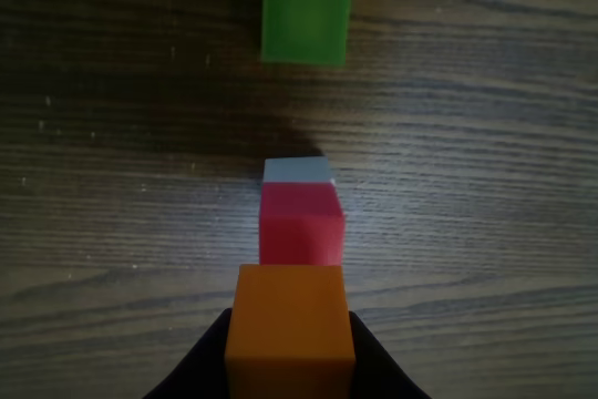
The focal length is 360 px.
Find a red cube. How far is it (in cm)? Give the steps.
Pixel: (301, 225)
Endpoints: (259, 223), (343, 223)
Size in the image = 343 - 259 = 84 px
Physical size ≈ 2.6 cm
Depth = focal length · physical size / size in the image = 360 · 2.6 / 84 = 11.1 cm
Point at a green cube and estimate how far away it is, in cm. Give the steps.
Pixel: (306, 31)
Endpoints: (261, 33), (347, 33)
Size in the image = 347 - 261 = 86 px
Physical size ≈ 2.5 cm
Depth = focal length · physical size / size in the image = 360 · 2.5 / 86 = 10.5 cm
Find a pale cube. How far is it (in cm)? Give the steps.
Pixel: (298, 170)
Endpoints: (264, 169), (330, 169)
Size in the image = 330 - 264 = 66 px
Physical size ≈ 2.6 cm
Depth = focal length · physical size / size in the image = 360 · 2.6 / 66 = 14.2 cm
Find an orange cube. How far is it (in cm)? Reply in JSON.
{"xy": [291, 325], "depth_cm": 7.7}
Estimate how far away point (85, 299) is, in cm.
18.0
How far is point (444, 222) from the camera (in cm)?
16.7
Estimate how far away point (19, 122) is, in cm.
14.3
